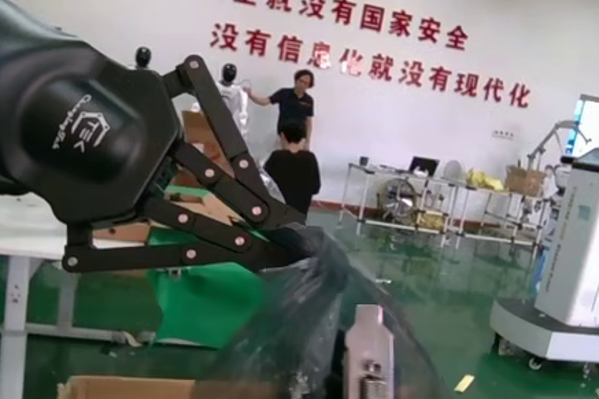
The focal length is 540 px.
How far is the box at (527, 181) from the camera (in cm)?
520.9
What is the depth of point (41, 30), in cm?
22.3
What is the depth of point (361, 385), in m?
0.156
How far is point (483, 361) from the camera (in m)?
2.813
